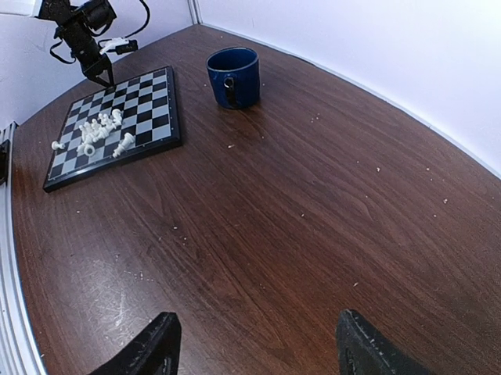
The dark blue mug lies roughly 37.8 cm from the fingertips.
